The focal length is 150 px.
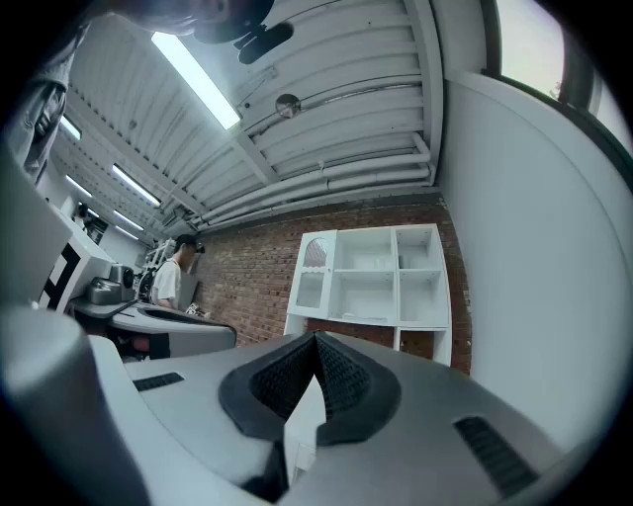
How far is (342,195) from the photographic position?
152.7 cm

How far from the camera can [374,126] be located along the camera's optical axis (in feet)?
3.751

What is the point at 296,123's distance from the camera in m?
1.204

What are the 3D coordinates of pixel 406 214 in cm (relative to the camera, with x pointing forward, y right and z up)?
(130.8, 86.9, 40.2)

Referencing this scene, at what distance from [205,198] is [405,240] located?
3105 mm

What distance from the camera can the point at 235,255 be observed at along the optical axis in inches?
77.11

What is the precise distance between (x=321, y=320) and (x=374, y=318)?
0.522m

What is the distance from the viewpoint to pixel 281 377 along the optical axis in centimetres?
6.9

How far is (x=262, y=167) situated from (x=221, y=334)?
6.346ft

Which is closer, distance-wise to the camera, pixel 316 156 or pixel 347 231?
pixel 347 231

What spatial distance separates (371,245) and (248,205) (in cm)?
166.6

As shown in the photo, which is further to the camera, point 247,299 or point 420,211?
point 247,299

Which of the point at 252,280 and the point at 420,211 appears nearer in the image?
the point at 420,211

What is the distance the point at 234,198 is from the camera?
2215 mm

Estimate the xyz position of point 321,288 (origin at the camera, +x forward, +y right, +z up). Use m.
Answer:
(0.971, 0.032, -0.212)

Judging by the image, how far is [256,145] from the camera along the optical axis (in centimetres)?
143.9

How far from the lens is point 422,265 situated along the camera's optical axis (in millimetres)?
1000

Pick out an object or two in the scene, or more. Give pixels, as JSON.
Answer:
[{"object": "person", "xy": [174, 281]}]
